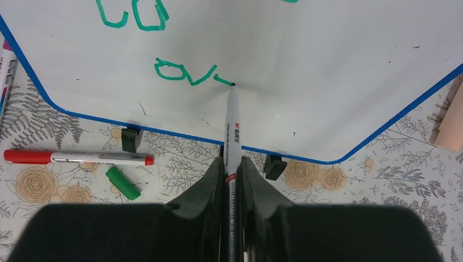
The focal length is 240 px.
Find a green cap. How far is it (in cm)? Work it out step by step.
Pixel: (121, 183)
Opposite edges: (109, 169), (136, 198)
Size in pixels = √((136 − 109)² + (198 − 169)²) = 40 px
True size ≈ 4.1 cm
Depth = focal length × true size / size in pixels = 240 × 4.1 / 40 = 24.6 cm
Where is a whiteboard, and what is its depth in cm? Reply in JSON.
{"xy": [333, 64], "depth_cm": 15.7}
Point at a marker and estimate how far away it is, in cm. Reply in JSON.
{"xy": [31, 158], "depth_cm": 23.4}
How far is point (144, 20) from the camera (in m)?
0.158
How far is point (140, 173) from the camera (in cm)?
25.8
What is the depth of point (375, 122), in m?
0.190
